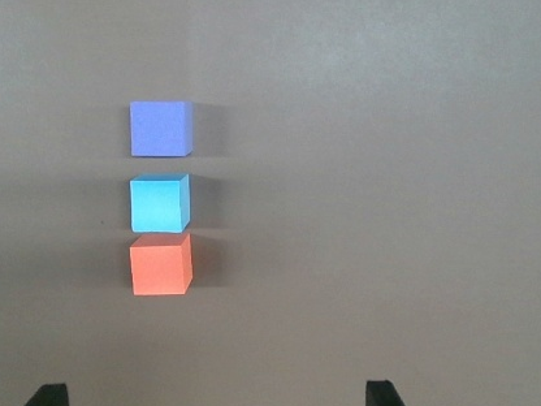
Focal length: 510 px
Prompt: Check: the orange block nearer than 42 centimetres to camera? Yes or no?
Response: No

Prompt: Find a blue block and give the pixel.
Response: 159,203

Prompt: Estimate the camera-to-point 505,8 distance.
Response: 58.4 centimetres

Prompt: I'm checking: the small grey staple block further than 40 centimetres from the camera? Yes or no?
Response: I can't see the small grey staple block here.

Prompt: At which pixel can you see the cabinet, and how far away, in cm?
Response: This image doesn't seem to have a cabinet in it.

